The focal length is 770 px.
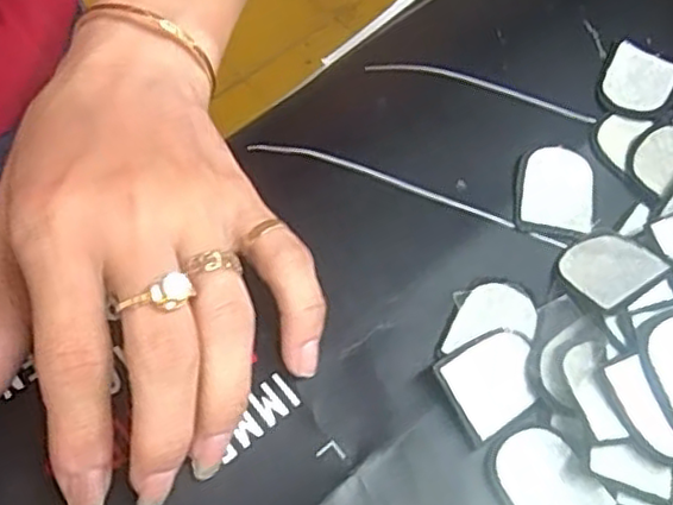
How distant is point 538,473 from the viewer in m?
0.216

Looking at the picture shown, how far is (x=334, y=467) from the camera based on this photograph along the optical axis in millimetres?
223

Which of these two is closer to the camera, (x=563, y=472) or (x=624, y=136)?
(x=563, y=472)

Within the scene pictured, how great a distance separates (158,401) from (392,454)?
0.071 meters

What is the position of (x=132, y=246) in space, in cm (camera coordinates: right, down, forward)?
(-5.3, -0.2, 20.1)

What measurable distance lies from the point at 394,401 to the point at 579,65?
0.148 metres

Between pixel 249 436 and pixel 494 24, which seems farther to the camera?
pixel 494 24

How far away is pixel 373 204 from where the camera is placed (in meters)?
0.259

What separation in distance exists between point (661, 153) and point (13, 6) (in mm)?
304

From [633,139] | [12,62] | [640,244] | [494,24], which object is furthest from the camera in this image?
[12,62]

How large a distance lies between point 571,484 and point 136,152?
6.04 inches

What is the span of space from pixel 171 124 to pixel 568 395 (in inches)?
5.67

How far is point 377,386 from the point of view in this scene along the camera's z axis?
23.1cm

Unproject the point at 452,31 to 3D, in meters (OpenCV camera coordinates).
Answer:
(0.046, -0.088, 0.302)

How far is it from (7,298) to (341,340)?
0.323ft

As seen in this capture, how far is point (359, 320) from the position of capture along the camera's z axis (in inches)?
9.42

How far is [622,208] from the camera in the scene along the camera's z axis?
0.256m

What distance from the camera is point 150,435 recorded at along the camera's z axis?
0.196m

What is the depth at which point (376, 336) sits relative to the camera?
0.237 metres

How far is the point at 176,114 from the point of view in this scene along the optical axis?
0.242 m

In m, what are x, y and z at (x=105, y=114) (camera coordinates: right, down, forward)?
(-0.067, -0.040, 0.226)

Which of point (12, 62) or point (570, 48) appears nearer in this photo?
point (570, 48)

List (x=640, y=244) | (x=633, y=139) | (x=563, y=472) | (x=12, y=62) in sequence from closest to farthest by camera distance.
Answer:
(x=563, y=472) < (x=640, y=244) < (x=633, y=139) < (x=12, y=62)
